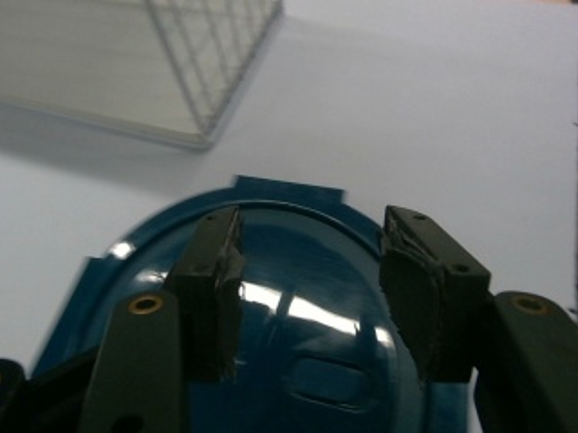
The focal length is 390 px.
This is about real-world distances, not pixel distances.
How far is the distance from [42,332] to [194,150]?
0.152m

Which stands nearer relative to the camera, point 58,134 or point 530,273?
point 530,273

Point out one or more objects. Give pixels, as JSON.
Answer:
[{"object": "glossy lid", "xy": [304, 271]}]

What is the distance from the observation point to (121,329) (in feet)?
0.205

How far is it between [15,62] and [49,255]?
0.199 metres

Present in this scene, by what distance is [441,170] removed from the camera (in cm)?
25.8

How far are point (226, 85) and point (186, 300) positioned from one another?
25.3 cm

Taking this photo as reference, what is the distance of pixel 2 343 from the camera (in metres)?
0.228

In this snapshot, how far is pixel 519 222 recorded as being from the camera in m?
0.236

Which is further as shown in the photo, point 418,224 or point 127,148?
point 127,148

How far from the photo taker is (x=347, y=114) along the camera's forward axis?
0.287 m

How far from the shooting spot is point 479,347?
0.242ft

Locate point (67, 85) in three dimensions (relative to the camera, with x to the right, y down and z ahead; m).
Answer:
(-0.181, -0.107, 0.314)

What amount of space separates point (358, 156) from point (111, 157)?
182 millimetres

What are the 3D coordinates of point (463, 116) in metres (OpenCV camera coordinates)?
(0.122, -0.070, 0.277)

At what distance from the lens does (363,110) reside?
0.944 feet

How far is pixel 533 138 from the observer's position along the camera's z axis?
10.39 inches

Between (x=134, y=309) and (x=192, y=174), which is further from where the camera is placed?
(x=192, y=174)
